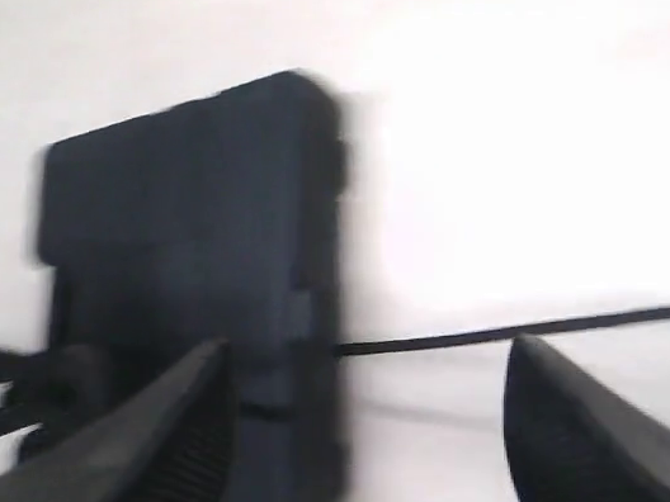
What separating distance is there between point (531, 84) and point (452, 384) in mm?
166

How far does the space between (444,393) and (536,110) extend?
0.159 metres

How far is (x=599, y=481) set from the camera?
0.080m

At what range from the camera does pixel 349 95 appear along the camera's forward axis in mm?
385

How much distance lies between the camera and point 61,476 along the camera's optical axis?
71 millimetres

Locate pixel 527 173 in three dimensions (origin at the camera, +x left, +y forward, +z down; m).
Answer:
(-0.101, 0.327, -0.041)

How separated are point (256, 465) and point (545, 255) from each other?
0.181 m

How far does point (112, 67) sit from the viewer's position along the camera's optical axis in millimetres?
496

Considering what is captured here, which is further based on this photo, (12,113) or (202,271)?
(12,113)

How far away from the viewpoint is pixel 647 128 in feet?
0.978

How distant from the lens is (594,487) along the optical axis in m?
0.081

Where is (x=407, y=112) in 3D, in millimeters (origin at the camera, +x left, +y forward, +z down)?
(-43, 364, -82)

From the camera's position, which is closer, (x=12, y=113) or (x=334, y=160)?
(x=334, y=160)

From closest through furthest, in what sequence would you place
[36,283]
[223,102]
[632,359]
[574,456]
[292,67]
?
[574,456]
[632,359]
[223,102]
[292,67]
[36,283]

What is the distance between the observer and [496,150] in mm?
336

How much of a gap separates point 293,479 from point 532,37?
25.9 cm

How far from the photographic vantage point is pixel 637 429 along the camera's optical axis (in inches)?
3.23

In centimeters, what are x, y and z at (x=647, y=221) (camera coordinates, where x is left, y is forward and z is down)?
(-14.9, 29.6, -1.4)

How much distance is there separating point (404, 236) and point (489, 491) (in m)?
0.143

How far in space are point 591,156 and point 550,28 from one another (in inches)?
2.86

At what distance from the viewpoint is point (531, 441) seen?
105 millimetres

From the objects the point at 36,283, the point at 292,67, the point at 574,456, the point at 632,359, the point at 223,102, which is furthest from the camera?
the point at 36,283

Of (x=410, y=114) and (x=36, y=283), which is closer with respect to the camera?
(x=410, y=114)
